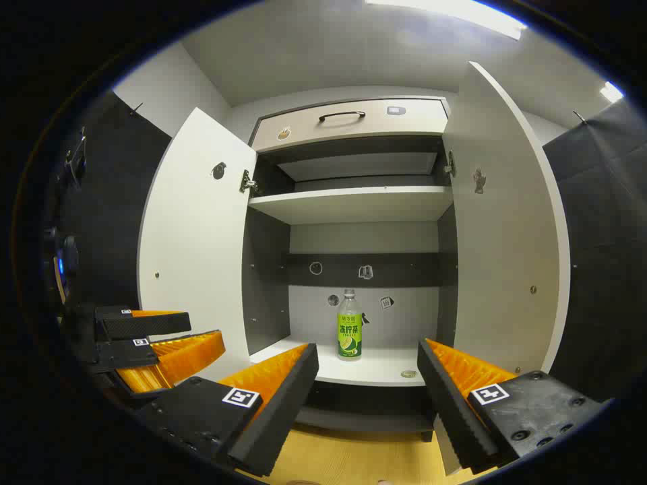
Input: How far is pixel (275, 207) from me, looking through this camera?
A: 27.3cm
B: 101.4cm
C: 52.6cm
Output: C
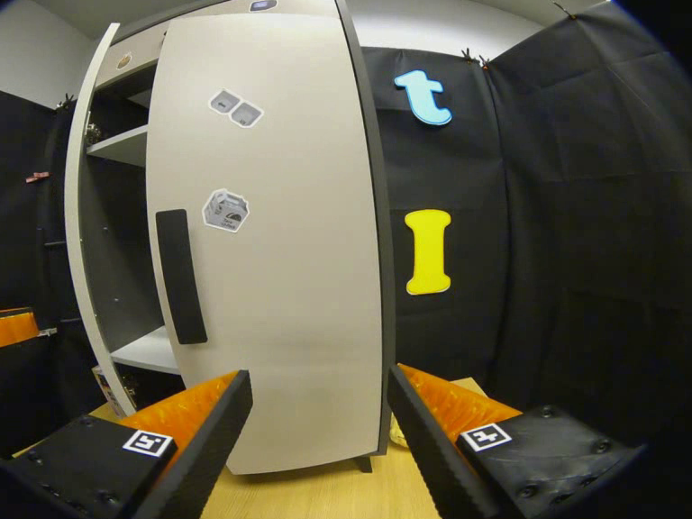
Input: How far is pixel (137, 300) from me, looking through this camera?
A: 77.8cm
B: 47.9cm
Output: B
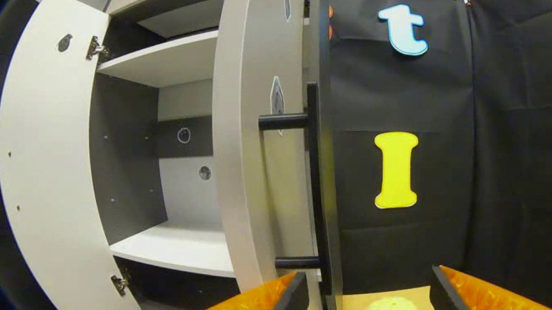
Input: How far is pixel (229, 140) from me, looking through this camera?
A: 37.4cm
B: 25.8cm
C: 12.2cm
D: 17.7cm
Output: C
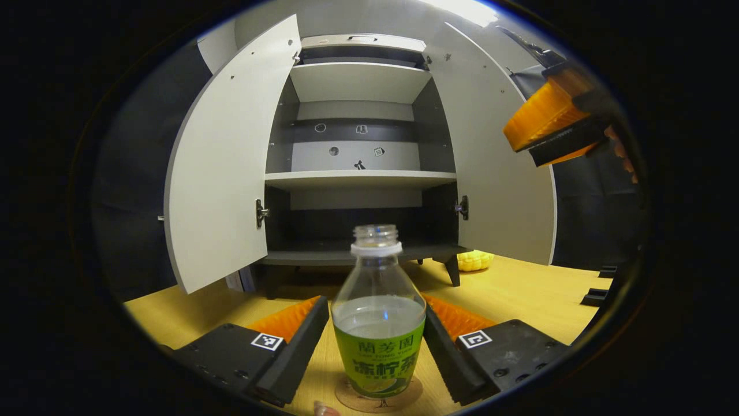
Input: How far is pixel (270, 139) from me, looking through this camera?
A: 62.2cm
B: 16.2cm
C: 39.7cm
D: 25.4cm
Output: C
